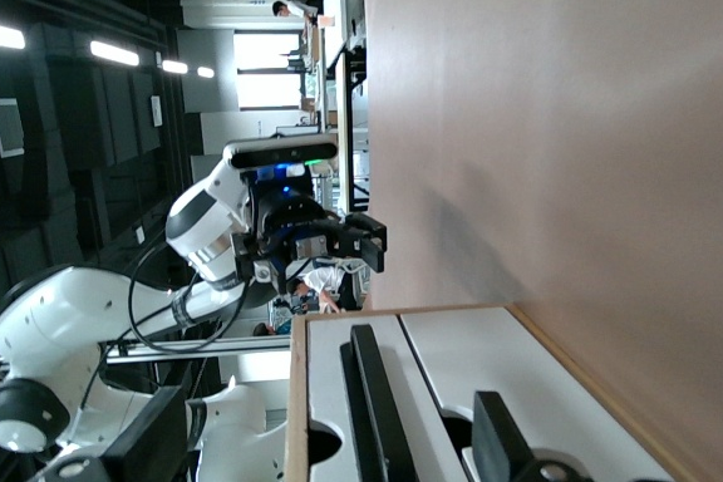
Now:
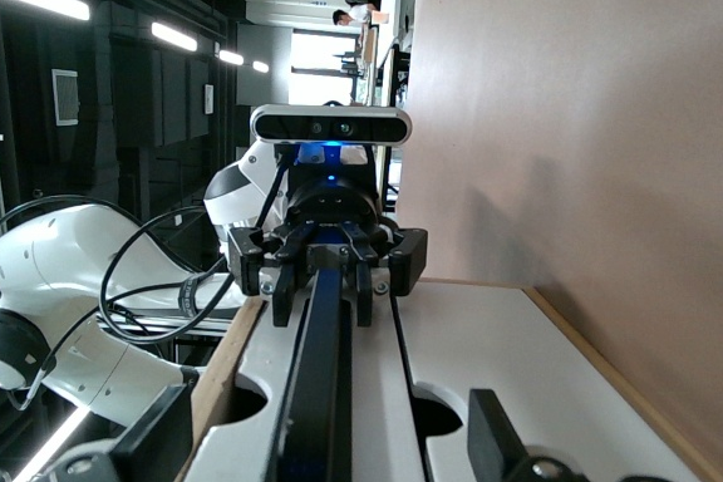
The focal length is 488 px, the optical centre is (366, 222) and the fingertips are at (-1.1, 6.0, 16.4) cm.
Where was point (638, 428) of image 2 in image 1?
[611, 426]
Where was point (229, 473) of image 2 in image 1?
out of view
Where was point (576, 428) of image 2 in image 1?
[566, 428]
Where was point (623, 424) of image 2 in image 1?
[600, 423]
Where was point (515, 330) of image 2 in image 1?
[505, 347]
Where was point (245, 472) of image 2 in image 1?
out of view
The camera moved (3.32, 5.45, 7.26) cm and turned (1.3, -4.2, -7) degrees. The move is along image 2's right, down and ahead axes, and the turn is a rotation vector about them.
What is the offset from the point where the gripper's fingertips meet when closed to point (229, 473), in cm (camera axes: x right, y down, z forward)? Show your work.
Match in image 1: out of view, so can't triangulate
Depth: about 15.9 cm
Right of the camera = (x - centre x) * depth / focal length = (229 - 366) * 15.9 / 488 = -4.5 cm
Down from the camera = (y - centre y) * depth / focal length = (473 - 222) * 15.9 / 488 = 8.2 cm
From the fingertips = (right, down, depth) - fingertips = (-4.5, 8.2, 15.9) - (-1.1, 6.0, 16.4) = (-3.4, 2.2, -0.5) cm
Would closing now pinch that exact spot? no
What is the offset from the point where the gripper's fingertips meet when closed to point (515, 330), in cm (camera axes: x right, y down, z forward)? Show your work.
Match in image 1: (505, 347)
Lens distortion: small
Without the rotation = (505, 347) rotated by (-1.3, 4.2, 7) degrees = (528, 381)
Shift in y = 381 - 330 = 51 px
Pixels from centre = 381 - 222 = 159 px
Depth = (focal length * move down - pixels from centre * move ahead) / shift = (488 * 5.45 - 159 * 7.26) / 51 = (2659.6 - 1154.34) / 51 = 1505.26 / 51 = 29.5 cm
Right of the camera = (x - centre x) * depth / focal length = (515 - 366) * 29.5 / 488 = 9.0 cm
Down from the camera = (y - centre y) * depth / focal length = (330 - 222) * 29.5 / 488 = 6.5 cm
From the fingertips = (right, down, depth) - fingertips = (9.0, 6.5, 29.5) - (-1.1, 6.0, 16.4) = (10.1, 0.5, 13.1) cm
Would closing now pinch that exact spot? no
